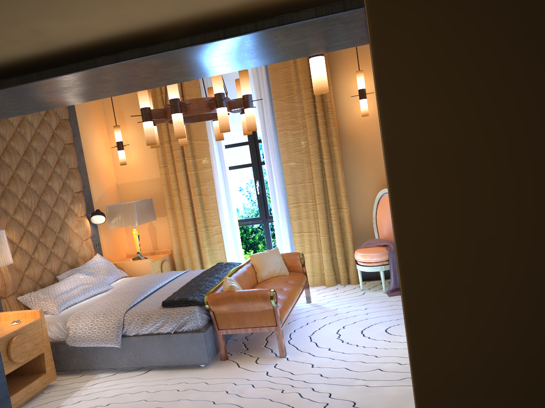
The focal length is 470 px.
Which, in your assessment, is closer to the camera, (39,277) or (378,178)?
(39,277)

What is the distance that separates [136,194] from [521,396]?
19.9ft

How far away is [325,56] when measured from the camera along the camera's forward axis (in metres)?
5.62

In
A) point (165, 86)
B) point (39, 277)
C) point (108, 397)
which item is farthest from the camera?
point (39, 277)

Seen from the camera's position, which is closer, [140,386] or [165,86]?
[140,386]

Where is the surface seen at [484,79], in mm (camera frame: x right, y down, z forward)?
(488, -310, 1087)

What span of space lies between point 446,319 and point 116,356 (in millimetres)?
3615

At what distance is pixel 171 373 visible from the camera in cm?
401

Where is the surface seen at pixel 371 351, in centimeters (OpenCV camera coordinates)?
(81, 112, 384)

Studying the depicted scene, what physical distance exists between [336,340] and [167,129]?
3591mm

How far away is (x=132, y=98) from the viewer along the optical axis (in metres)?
6.46

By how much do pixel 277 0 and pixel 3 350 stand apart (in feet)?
11.1

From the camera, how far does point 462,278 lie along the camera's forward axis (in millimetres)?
1157

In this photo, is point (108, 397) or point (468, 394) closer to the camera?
point (468, 394)

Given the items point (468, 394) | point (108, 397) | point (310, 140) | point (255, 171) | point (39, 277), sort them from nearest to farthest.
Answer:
point (468, 394) < point (108, 397) < point (39, 277) < point (310, 140) < point (255, 171)

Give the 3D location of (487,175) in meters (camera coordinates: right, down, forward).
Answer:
(0.51, -0.09, 1.11)

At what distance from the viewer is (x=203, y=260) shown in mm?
6290

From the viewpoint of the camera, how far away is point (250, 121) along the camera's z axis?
4150 millimetres

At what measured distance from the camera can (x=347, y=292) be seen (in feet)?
18.3

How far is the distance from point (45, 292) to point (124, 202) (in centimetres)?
200

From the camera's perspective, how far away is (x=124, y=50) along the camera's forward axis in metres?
2.02

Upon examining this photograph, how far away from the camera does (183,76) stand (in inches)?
90.2

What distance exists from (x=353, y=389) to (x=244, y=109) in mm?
2665
